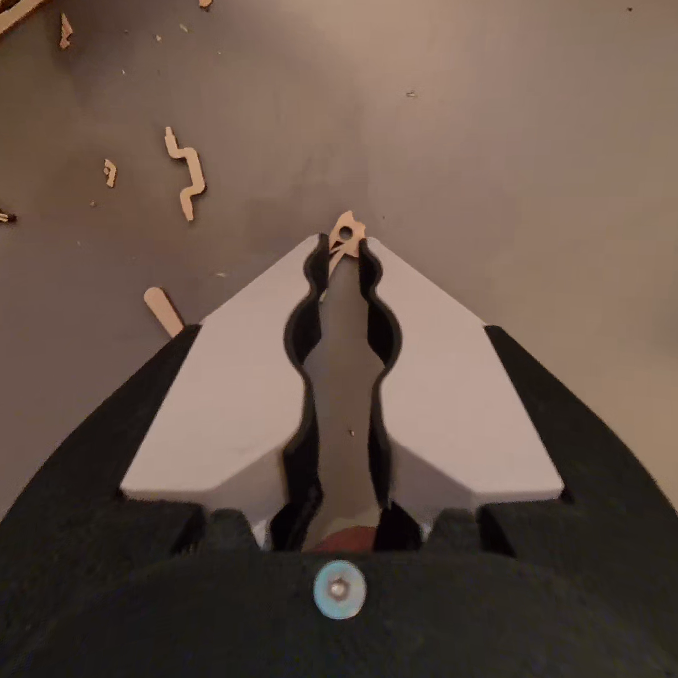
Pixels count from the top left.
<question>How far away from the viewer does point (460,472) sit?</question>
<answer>roughly 2.7 in</answer>
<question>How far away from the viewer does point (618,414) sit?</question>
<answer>roughly 6.4 in</answer>
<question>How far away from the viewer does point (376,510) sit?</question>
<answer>roughly 6.6 in</answer>
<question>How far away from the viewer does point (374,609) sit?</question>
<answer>roughly 2.1 in</answer>
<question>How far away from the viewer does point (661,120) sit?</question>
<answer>roughly 5.9 in</answer>
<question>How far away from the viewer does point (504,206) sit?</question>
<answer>roughly 6.1 in</answer>
